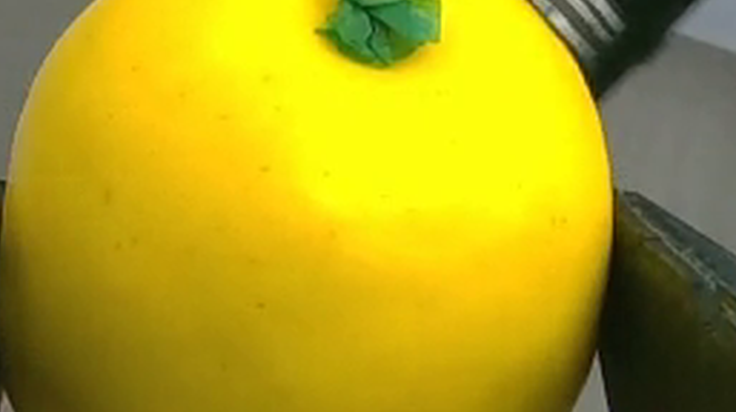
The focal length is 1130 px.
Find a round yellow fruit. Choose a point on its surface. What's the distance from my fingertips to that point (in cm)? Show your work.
Where the fingertips would meet: pixel (303, 207), depth ≈ 14.9 cm
Round yellow fruit: pixel (304, 270), depth ≈ 10.8 cm
Ahead = object depth - fingertip depth = 10.8 - 14.9 = -4.1 cm
Right of the fingertips ≈ 0.1 cm
Down from the fingertips ≈ 0.1 cm
Distance = √(ahead² + right² + down²) = √((-4.1)² + 0.1² + 0.1²) = 4.1 cm
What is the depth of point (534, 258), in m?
0.116
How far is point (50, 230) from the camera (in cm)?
11.7
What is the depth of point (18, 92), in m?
0.682
